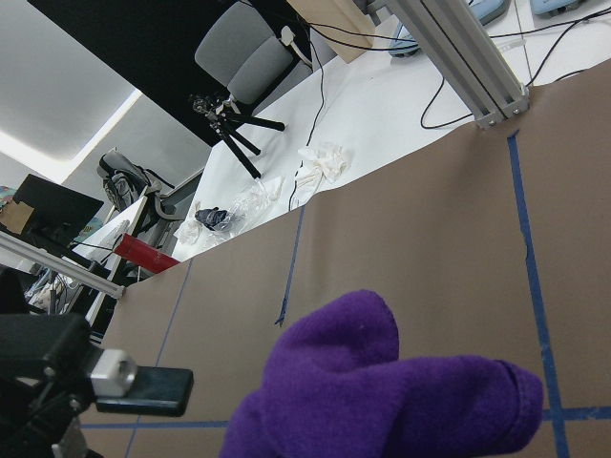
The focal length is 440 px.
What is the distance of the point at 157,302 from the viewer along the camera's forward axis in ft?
3.718

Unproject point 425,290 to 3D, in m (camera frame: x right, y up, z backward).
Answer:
(0.149, -0.079, -0.550)

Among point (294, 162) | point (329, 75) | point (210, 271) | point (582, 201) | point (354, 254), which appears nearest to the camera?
point (582, 201)

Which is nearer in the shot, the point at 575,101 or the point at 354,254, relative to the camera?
the point at 575,101

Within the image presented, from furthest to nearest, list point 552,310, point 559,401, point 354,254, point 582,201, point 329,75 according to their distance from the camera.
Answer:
point 329,75 → point 354,254 → point 582,201 → point 552,310 → point 559,401

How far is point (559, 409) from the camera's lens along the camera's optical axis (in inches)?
15.09

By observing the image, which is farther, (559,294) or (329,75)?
(329,75)

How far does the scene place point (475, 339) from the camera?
0.471m

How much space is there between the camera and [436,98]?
902 millimetres

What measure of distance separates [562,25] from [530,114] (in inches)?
12.36

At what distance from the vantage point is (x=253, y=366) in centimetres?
72.2

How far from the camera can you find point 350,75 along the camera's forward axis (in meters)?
1.220

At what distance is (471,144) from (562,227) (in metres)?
0.195

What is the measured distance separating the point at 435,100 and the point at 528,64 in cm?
18.5

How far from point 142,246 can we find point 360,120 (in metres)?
0.693

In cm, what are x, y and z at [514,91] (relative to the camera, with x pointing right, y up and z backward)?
(26.1, 17.1, -55.1)

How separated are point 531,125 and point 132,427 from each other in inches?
35.97

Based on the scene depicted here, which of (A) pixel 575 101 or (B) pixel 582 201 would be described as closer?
(B) pixel 582 201

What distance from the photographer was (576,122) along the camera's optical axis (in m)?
0.512

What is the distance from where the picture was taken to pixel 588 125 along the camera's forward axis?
1.635 ft

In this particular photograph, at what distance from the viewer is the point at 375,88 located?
109.7cm

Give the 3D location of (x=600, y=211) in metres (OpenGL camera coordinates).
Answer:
(0.297, 0.016, -0.442)

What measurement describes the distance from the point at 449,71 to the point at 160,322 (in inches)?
33.57
